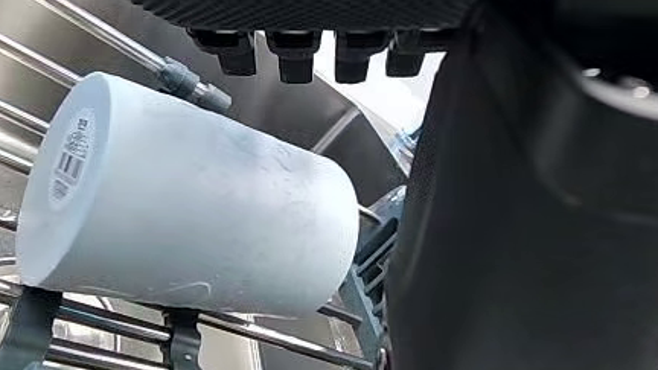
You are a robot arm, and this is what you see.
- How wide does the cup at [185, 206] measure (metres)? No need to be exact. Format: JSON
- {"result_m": 0.07}
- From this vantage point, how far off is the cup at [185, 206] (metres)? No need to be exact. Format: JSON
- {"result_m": 0.14}
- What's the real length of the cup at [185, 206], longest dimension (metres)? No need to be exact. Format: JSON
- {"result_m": 0.12}
